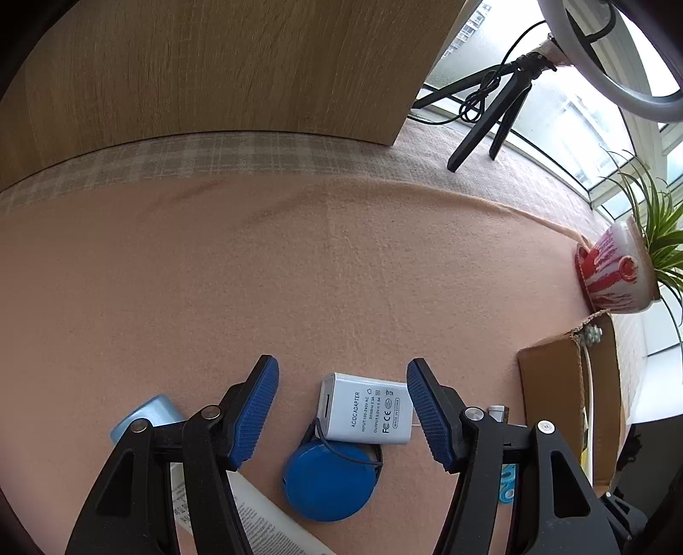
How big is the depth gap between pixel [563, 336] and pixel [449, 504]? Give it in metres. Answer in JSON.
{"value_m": 0.020}
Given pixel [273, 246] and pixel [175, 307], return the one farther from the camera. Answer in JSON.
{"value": "pixel [273, 246]"}
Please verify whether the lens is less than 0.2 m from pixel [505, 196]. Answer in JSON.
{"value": false}
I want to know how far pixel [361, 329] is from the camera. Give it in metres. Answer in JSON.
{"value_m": 0.158}
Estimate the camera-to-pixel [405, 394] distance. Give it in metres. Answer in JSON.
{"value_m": 0.129}
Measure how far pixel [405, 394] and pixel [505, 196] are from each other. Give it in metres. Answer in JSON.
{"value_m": 0.309}
